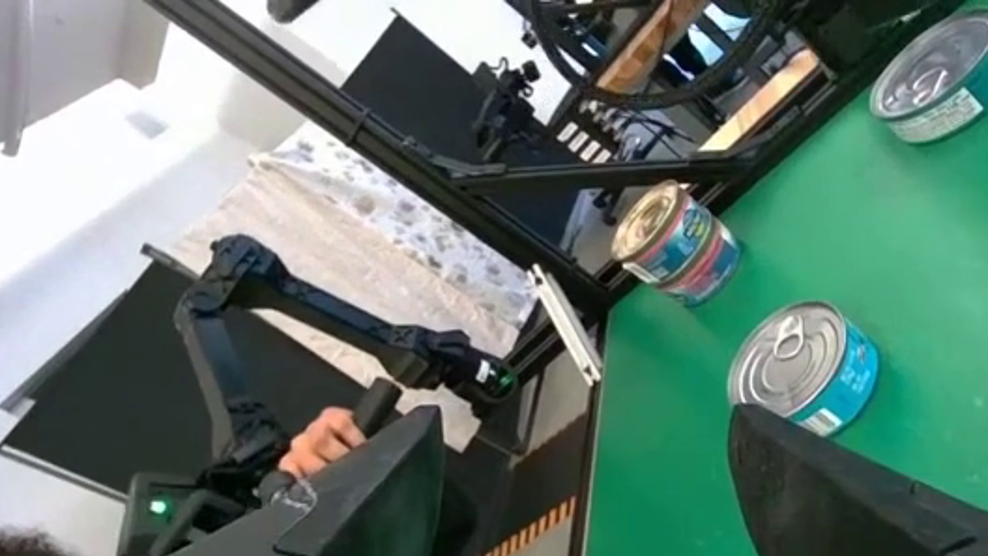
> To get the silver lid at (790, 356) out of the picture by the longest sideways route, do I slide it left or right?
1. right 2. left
2
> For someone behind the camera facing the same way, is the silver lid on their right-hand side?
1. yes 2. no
1
